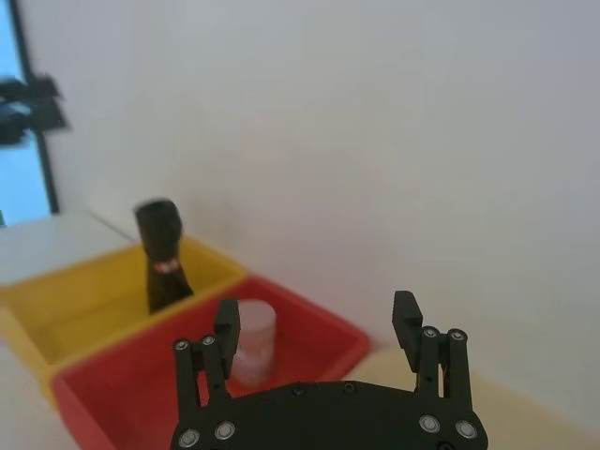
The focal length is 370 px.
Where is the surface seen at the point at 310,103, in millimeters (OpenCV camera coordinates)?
(9, -119, 362)

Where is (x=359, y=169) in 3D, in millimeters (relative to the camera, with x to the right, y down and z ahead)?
(55, -53, 350)

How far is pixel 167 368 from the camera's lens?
392mm

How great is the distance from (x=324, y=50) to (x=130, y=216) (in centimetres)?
50.3

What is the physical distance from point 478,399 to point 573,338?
9.5cm

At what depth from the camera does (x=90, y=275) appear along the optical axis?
1.593ft

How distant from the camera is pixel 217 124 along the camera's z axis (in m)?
0.461

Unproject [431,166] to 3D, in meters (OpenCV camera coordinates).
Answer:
(0.108, -0.049, 0.305)

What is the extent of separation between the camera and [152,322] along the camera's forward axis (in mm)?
377

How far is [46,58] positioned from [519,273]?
89.2 cm

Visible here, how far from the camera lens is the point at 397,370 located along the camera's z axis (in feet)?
1.165

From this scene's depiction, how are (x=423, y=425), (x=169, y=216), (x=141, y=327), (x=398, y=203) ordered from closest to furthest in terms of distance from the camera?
(x=423, y=425) < (x=398, y=203) < (x=141, y=327) < (x=169, y=216)

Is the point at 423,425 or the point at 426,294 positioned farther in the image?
the point at 426,294

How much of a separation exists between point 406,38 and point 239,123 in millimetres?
220

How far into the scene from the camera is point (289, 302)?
0.433 m

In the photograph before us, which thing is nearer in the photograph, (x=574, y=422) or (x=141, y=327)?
(x=574, y=422)

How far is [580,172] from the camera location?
24.3cm

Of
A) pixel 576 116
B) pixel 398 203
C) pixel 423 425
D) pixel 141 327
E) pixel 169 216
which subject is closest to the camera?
pixel 423 425

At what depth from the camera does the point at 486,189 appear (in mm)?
284

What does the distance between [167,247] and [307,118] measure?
0.716 ft

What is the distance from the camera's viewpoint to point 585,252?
256 millimetres

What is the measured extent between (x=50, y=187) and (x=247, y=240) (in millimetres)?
672

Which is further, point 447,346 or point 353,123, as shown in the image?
point 353,123
